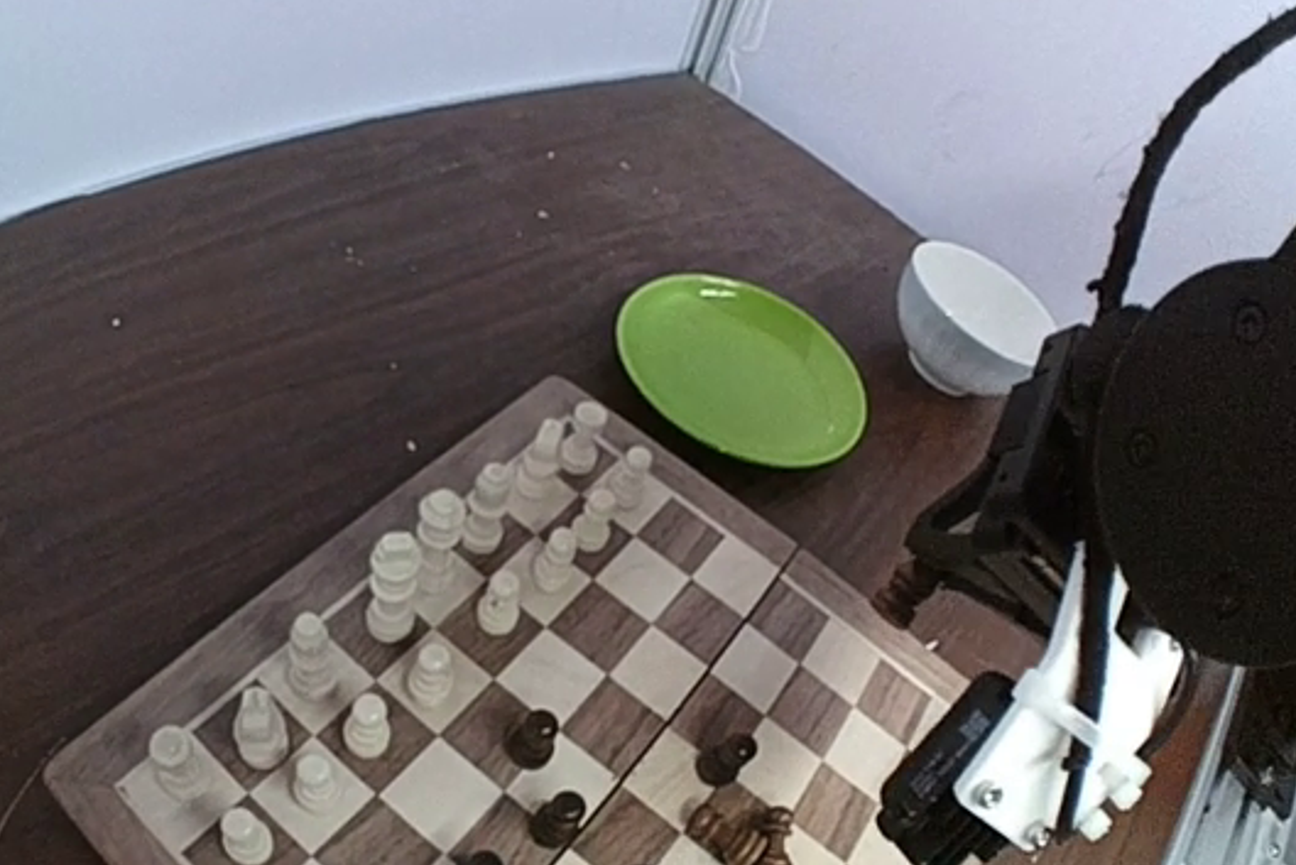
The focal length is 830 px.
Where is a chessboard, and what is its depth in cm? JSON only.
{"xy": [701, 630], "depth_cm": 32.3}
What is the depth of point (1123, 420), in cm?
10.8
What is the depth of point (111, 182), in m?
0.472
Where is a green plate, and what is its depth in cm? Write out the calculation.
Position in the image: (733, 361)
Endpoints: (624, 311), (863, 431)
Apparent size = √((863 - 624)² + (431 - 311)²) = 267 px
Real size ≈ 15.0 cm
Distance from the camera = focal length × real size / apparent size = 830 × 15.0 / 267 = 46.6 cm
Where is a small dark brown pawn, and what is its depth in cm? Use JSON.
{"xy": [554, 822], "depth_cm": 24.3}
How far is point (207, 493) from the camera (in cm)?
34.4
